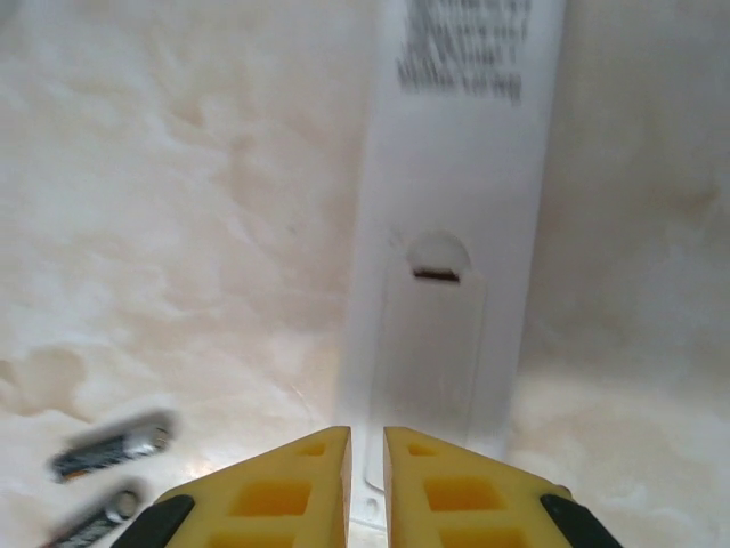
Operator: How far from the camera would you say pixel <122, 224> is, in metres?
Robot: Around 0.151 metres.
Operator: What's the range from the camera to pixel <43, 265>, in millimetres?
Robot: Around 157 millimetres.
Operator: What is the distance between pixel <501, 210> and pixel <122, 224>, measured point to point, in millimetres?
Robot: Around 122 millimetres.
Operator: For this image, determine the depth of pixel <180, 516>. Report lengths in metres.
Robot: Around 0.059 metres.
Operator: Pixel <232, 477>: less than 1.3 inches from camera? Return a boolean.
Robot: False
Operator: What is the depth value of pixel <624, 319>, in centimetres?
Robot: Around 12.8 centimetres.
